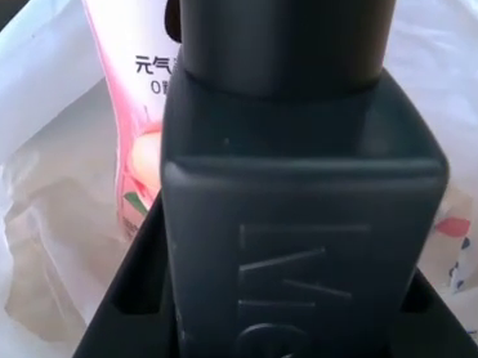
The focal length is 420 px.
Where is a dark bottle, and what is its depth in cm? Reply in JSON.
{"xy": [304, 161], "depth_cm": 4.8}
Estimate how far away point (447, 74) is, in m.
0.164
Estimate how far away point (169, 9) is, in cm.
10.9
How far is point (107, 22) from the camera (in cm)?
11.8
